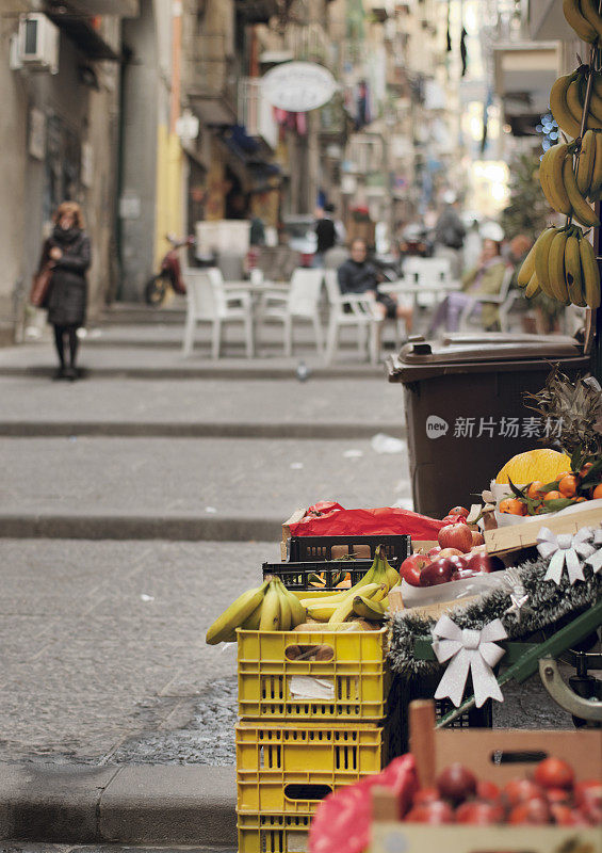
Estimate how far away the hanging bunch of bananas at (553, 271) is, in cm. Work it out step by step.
Edge pixels: (569, 223), (568, 304)
Physical size ≈ 27.6 cm
Size in the image = √((569 - 568)² + (304 - 223)²) = 81 px
Focal length ≈ 2420 px
Distance from the camera = focal length · physical size / size in the image = 2420 · 27.6 / 81 = 824.6 cm
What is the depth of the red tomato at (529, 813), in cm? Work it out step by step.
Edge pixels: (508, 814), (550, 814)
Physical size ≈ 6.1 cm
Size in the image = 550 - 508 = 42 px
Distance from the camera = focal length · physical size / size in the image = 2420 · 6.1 / 42 = 351.5 cm
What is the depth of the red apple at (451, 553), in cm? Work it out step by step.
Edge pixels: (438, 554), (463, 554)
Physical size ≈ 6.9 cm
Size in the image = 463 - 438 = 25 px
Distance from the camera = focal length · physical size / size in the image = 2420 · 6.9 / 25 = 667.9 cm
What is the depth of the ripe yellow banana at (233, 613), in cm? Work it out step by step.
Edge pixels: (266, 580), (213, 645)
Physical size ≈ 21.1 cm
Size in the image = √((266 - 213)² + (645 - 580)²) = 84 px
Distance from the camera = focal length · physical size / size in the image = 2420 · 21.1 / 84 = 607.9 cm
